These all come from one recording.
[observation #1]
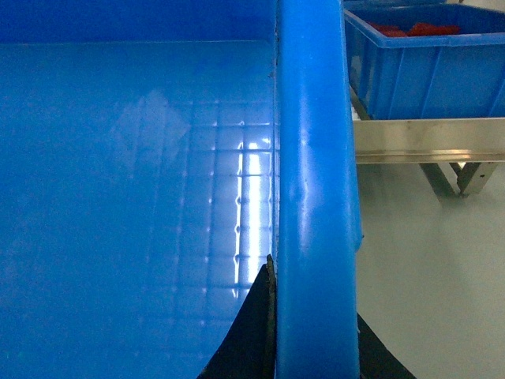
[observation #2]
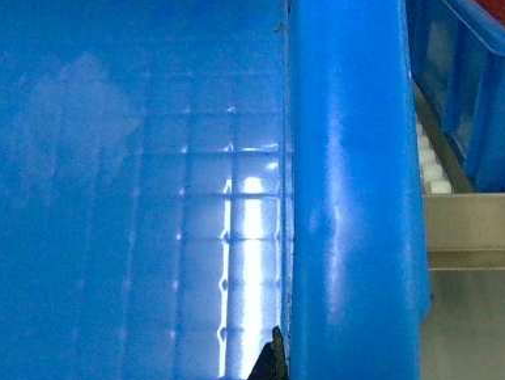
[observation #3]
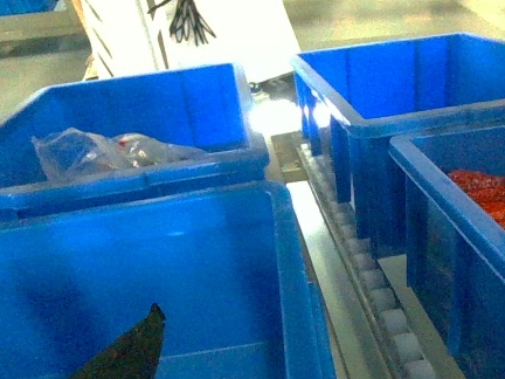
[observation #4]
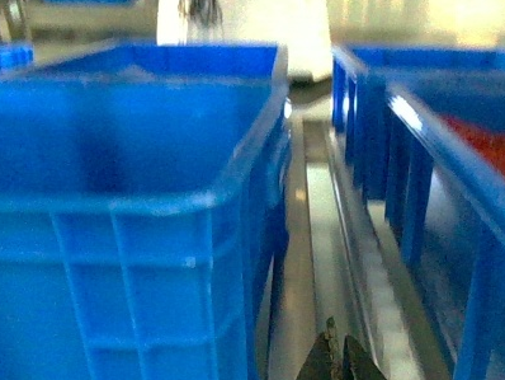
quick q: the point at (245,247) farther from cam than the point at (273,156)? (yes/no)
No

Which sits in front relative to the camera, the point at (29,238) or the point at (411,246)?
The point at (29,238)

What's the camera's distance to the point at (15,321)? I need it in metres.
0.264 m

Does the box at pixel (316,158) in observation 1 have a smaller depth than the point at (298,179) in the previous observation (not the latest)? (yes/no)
Yes

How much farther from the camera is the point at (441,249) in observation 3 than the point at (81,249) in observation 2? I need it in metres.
0.147 m

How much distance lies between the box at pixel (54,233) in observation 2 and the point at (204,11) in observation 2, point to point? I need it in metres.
0.136 m

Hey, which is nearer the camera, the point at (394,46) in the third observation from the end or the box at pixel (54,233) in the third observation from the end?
The point at (394,46) in the third observation from the end

